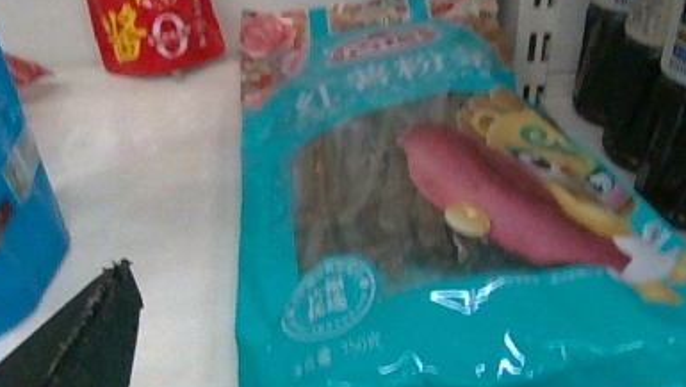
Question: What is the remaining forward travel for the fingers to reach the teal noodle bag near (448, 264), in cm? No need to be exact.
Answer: 15 centimetres

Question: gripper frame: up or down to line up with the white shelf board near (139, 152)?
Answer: down

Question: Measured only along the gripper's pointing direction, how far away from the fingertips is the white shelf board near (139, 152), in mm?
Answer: 309 millimetres

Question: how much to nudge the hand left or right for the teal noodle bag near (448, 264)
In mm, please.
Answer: 27 millimetres right

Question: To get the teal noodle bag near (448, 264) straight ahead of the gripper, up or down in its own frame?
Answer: down

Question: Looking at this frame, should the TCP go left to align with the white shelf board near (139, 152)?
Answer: yep

